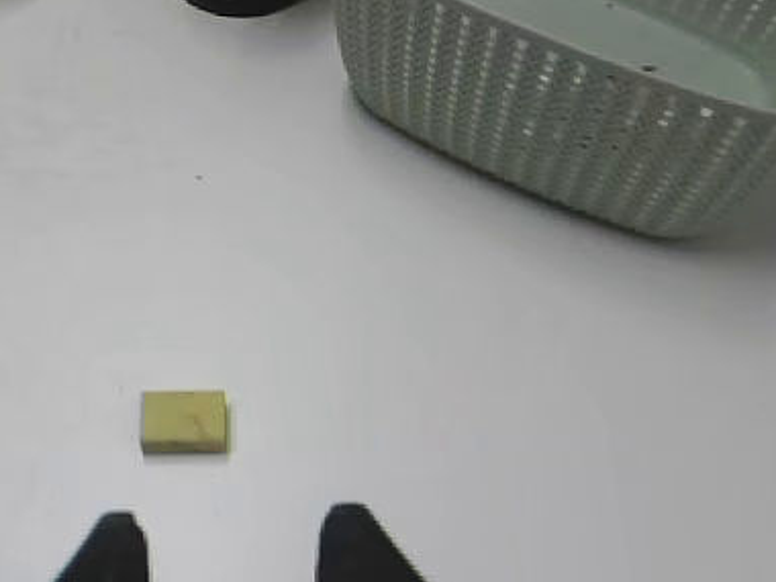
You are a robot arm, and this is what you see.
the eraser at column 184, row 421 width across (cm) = 3.2
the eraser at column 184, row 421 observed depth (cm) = 35.4
